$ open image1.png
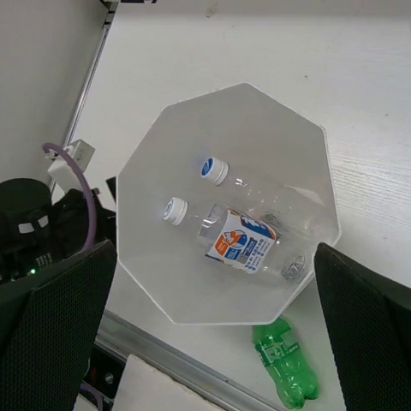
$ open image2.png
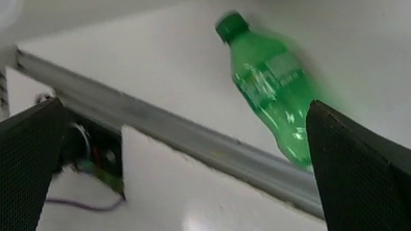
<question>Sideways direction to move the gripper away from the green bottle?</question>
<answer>Left</answer>
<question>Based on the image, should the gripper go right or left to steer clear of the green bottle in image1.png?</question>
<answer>Left</answer>
